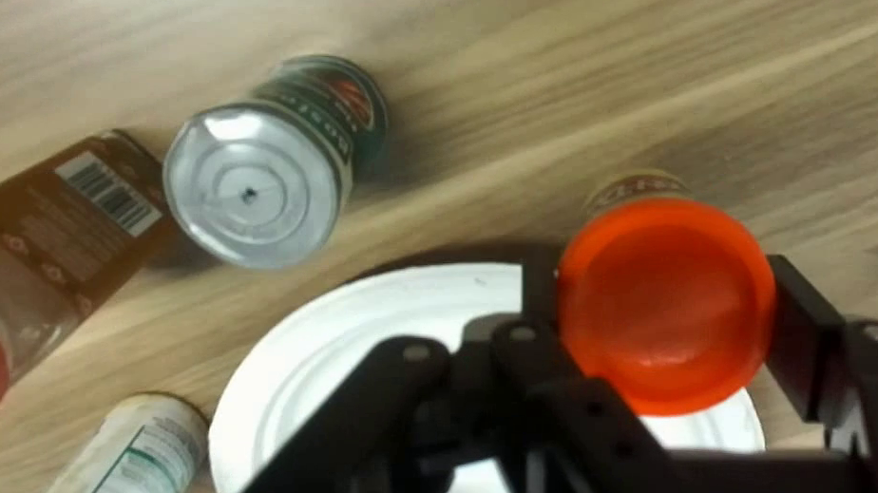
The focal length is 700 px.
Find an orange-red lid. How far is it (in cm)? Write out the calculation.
Position in the image: (667, 283)
Edge pixels: (666, 198), (666, 414)
Apparent size = 414 - 198 = 216 px
Actual size: about 5.0 cm
Depth = focal length * actual size / apparent size = 700 * 5.0 / 216 = 16.2 cm
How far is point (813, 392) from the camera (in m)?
0.134
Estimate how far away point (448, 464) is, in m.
0.117
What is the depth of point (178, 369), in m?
0.281
